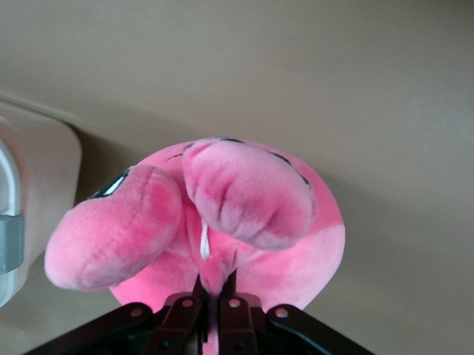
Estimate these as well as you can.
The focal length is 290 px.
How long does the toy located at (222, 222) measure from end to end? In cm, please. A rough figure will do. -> It comes to about 15 centimetres.
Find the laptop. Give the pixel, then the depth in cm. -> The camera can't see the laptop from here.
